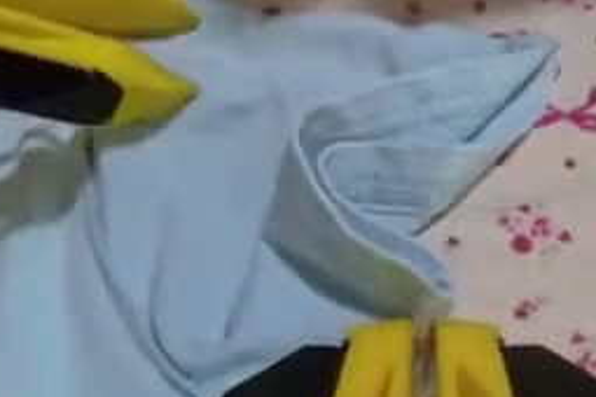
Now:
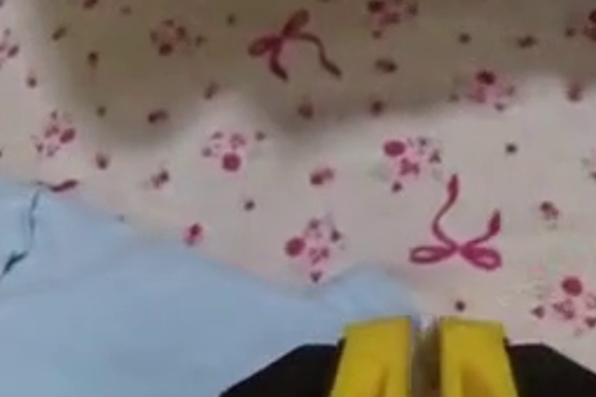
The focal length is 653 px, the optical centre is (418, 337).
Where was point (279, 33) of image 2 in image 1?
out of view
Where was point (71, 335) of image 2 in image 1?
[186, 195]
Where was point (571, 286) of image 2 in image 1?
out of view
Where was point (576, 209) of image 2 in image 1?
out of view
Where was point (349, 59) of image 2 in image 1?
out of view
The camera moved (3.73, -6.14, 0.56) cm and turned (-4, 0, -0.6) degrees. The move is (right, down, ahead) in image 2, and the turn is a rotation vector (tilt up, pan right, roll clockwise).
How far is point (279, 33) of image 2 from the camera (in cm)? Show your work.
Match in image 1: out of view, so can't triangulate
Estimated depth ~ 21.6 cm
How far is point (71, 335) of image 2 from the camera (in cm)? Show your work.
Match in image 1: (186, 195)
Lens distortion: too large to triangulate
Estimated depth ~ 19.7 cm
